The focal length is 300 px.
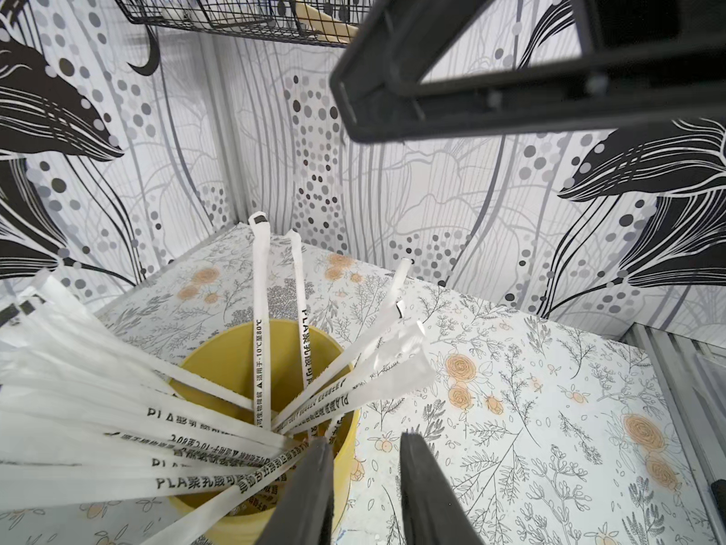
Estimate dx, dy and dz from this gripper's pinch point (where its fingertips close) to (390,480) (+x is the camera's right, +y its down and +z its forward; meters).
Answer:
(0.026, 0.132, 0.194)

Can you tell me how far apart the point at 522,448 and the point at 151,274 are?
0.57 m

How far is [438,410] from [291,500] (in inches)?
12.24

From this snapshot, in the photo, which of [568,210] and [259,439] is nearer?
[259,439]

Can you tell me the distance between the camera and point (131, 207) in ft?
1.50

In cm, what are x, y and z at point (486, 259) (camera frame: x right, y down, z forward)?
(20.7, -2.0, 51.5)

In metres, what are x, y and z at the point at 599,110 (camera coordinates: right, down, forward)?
(0.037, -0.024, 0.048)

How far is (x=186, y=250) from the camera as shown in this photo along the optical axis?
560 mm

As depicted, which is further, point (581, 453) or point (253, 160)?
point (253, 160)

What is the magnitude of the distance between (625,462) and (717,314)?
27.4 cm

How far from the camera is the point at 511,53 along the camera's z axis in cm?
36.9

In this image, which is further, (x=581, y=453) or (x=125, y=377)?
(x=581, y=453)

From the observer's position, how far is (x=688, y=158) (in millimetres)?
352

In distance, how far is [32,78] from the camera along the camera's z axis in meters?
0.33

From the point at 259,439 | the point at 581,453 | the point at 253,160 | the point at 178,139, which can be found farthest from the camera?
the point at 253,160

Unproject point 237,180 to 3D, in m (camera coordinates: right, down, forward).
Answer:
(-0.241, -0.166, 0.592)

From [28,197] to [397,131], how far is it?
0.49 m

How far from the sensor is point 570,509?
0.922ft

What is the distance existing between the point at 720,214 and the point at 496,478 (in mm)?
395

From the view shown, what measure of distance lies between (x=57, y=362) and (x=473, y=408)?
35.4 centimetres

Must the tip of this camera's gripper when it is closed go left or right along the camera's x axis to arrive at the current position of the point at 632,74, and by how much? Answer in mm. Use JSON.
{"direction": "right", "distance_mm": 39}

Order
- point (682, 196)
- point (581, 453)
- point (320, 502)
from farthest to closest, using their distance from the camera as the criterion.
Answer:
point (682, 196), point (581, 453), point (320, 502)

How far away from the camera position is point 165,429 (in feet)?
0.47

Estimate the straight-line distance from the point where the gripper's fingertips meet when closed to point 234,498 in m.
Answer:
0.09

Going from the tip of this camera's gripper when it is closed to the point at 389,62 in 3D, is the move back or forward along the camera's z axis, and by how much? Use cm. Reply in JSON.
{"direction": "back", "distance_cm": 3.5}

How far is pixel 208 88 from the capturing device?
513 mm

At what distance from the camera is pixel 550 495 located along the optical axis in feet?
0.95
